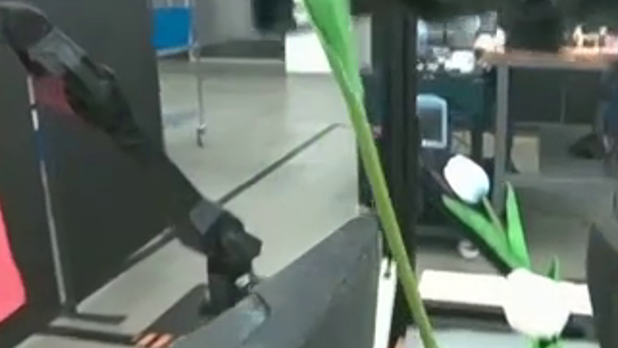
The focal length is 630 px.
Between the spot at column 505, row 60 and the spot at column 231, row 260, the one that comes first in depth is the spot at column 231, row 260.
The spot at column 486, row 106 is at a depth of 9 ft.
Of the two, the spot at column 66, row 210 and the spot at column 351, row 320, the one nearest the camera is the spot at column 351, row 320.
